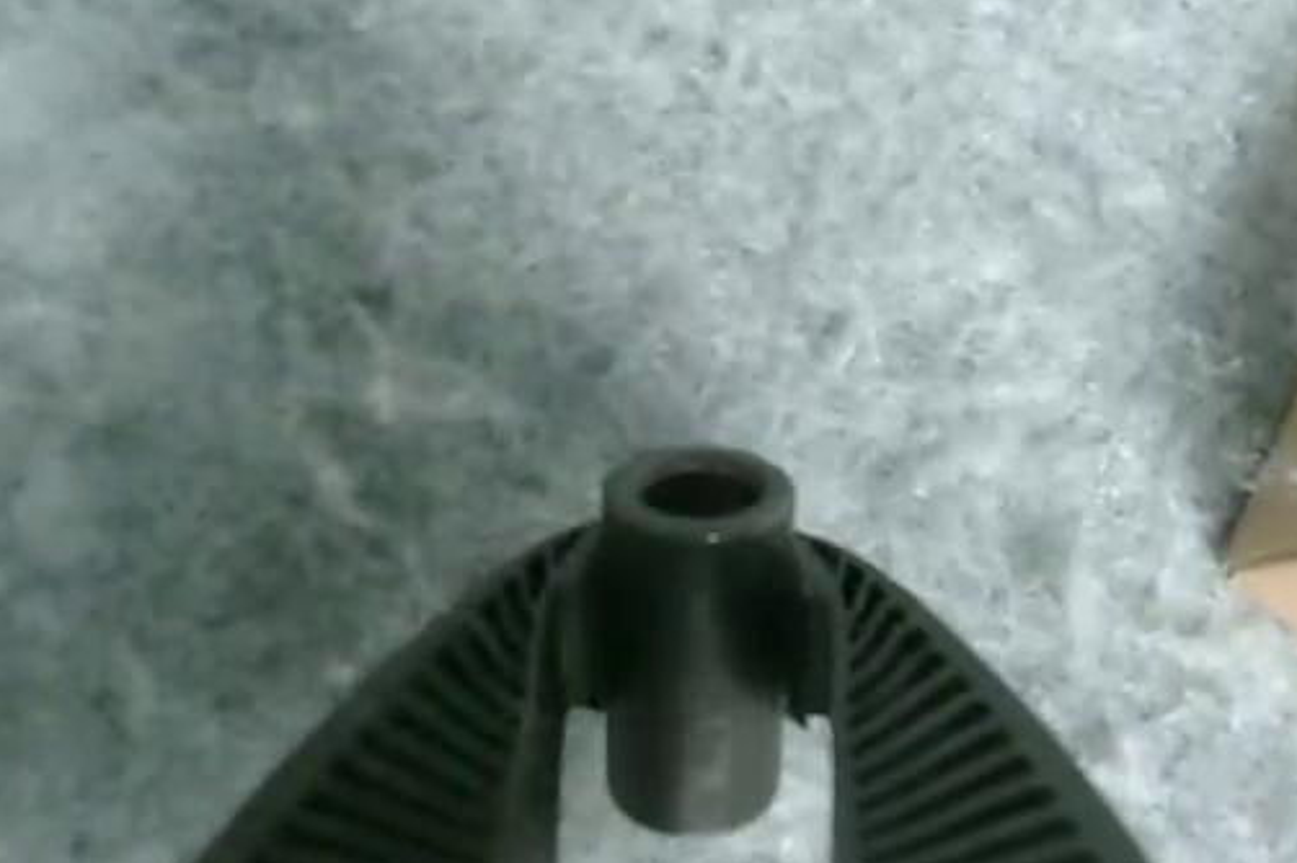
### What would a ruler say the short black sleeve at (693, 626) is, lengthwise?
3.9 centimeters

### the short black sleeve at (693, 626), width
2.5 centimeters

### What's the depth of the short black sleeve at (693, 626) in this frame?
11.1 centimeters

